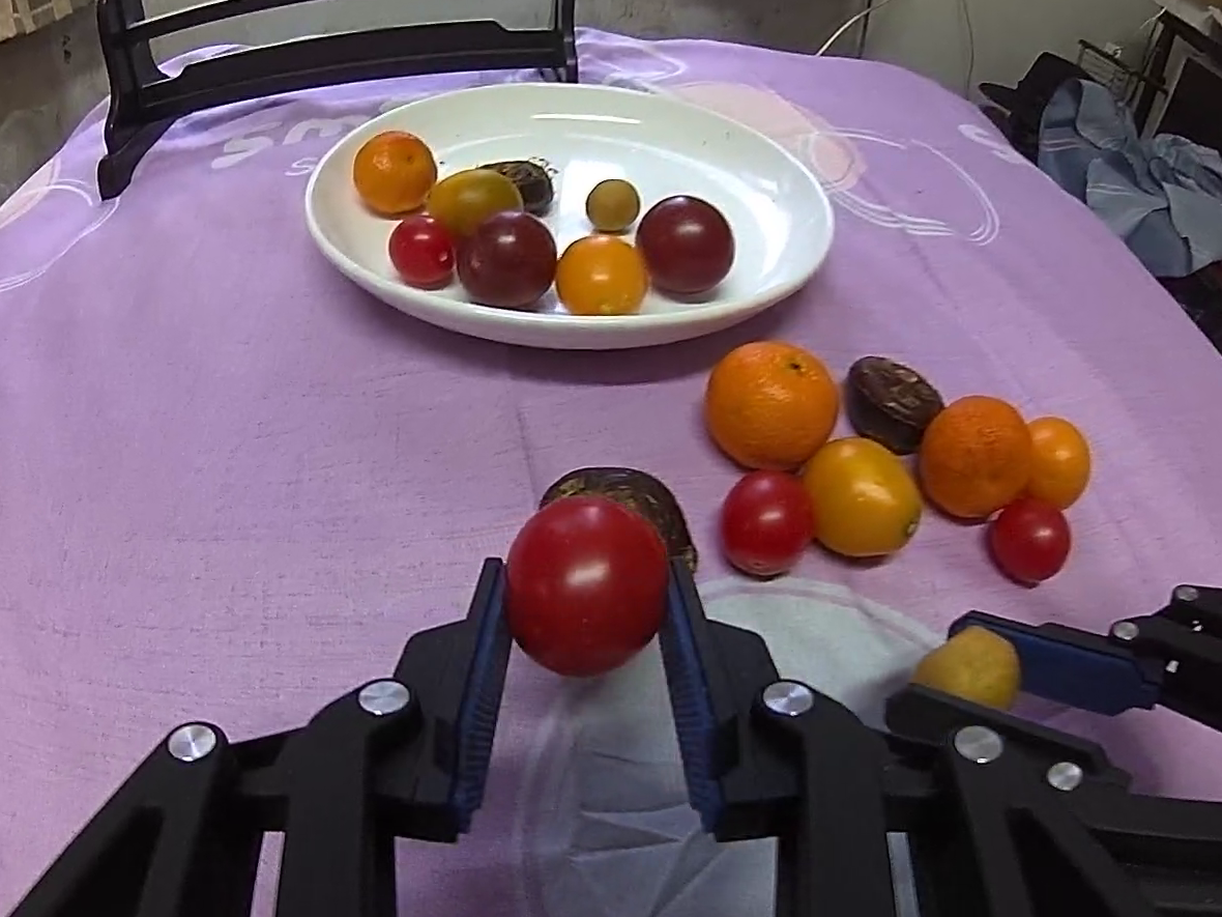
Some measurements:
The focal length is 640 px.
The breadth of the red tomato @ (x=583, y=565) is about 0.03 m.
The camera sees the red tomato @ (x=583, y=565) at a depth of 0.10 m.
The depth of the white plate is 0.36 m.
